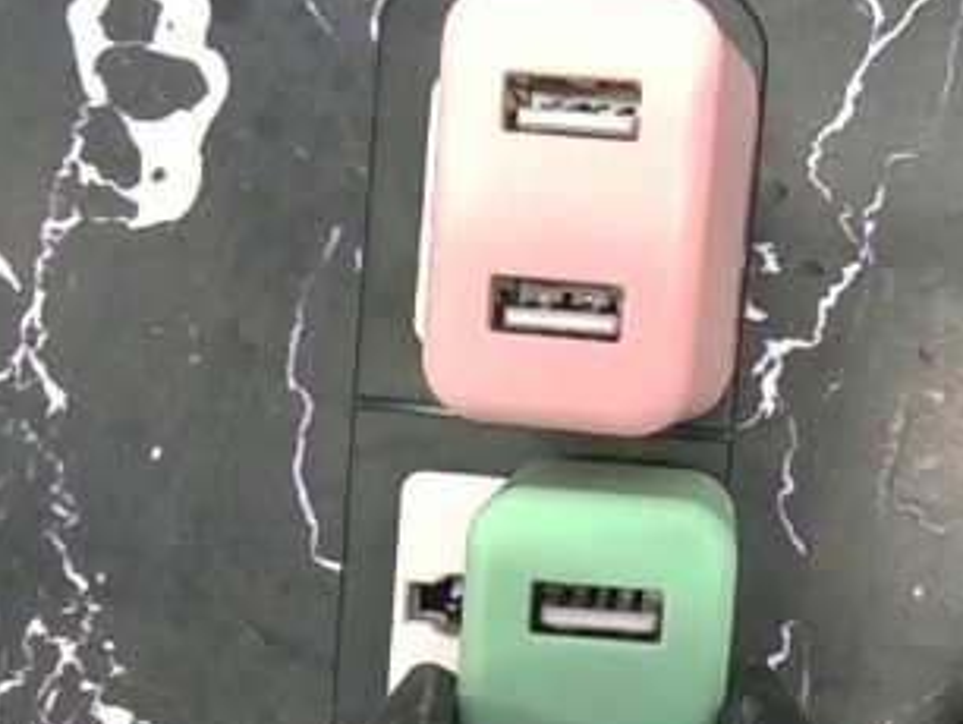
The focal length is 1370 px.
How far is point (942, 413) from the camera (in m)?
0.200
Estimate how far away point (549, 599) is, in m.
0.129
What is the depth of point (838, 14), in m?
0.195
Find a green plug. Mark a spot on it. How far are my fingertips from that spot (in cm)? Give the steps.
Where the fingertips would meet: at (597, 695), depth ≈ 14.9 cm
Green plug: at (596, 549), depth ≈ 12.7 cm
Forward = object depth - fingertip depth = 12.7 - 14.9 = -2.2 cm
Right of the fingertips ≈ 0.1 cm
Down from the fingertips ≈ -1.6 cm
Total distance = sqrt(forward^2 + right^2 + down^2) = sqrt((-2.2)^2 + 0.1^2 + (-1.6)^2) = 2.7 cm
